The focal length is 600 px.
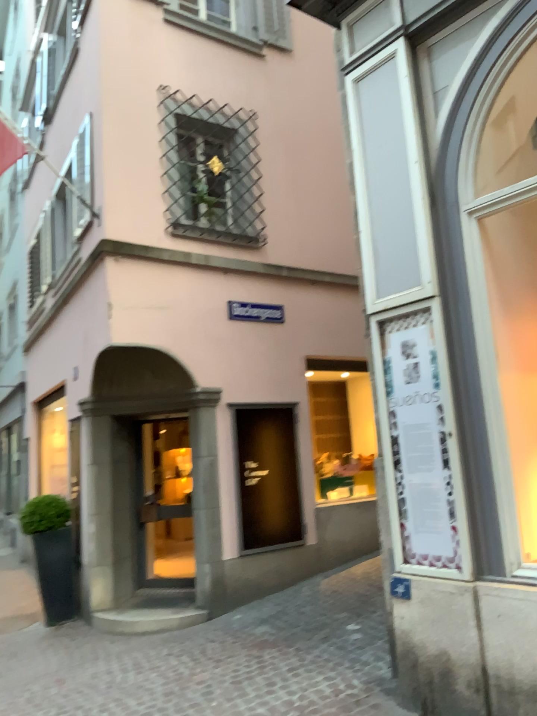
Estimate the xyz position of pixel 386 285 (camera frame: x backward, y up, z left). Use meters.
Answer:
(-3.81, 0.41, -0.75)

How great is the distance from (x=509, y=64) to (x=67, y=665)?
5285mm

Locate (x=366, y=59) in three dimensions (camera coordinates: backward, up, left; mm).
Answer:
(-4031, 1958, -666)

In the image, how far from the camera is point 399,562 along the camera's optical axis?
11.8 ft

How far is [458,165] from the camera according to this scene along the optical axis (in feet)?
11.6

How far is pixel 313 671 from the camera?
13.4 feet

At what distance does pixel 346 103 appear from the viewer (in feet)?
13.8

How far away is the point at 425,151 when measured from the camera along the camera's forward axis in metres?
3.69

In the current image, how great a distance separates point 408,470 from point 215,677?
2044 millimetres

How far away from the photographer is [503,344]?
342cm

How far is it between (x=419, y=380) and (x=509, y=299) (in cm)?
69

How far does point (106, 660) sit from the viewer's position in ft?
15.9

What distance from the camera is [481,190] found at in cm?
368

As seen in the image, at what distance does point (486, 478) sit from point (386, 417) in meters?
0.72

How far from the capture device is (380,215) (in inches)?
152

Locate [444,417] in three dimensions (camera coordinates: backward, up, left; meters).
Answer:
(-3.43, -0.38, -1.01)

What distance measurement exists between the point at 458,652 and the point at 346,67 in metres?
3.75

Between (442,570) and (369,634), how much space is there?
63.2 inches
